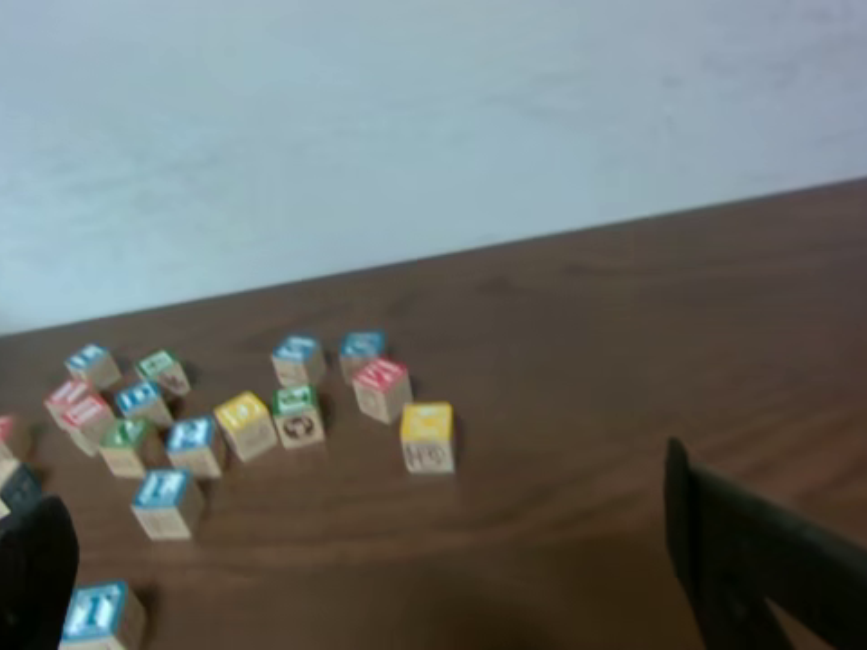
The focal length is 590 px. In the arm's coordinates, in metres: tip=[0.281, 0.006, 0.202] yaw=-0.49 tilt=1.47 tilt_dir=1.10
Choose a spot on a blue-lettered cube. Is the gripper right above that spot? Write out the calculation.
Blue-lettered cube: pixel (102, 611)
Spot straight below the gripper: below the image
Offset right in the image ≈ -0.166 m
Offset up in the image ≈ 0.116 m
Image right, in the arm's axes = (cos(yaw), sin(yaw)) = (cos(-0.49), sin(-0.49)) = (0.882, -0.471)
Image up, in the arm's axes = (-sin(yaw), cos(yaw)) = (0.471, 0.882)
Move = offset right × image right + offset up × image up = -0.166 × (0.882, -0.471) + 0.116 × (0.471, 0.882) = (-0.092, 0.180) m
Goal = tip + move = (0.281, 0.006) + (-0.092, 0.180) = (0.189, 0.186) m
Length of the move = √((-0.092)² + 0.180²) = 0.202 m
Lined up (within 0.02 m)? 0.202 ≥ 0.02, so no
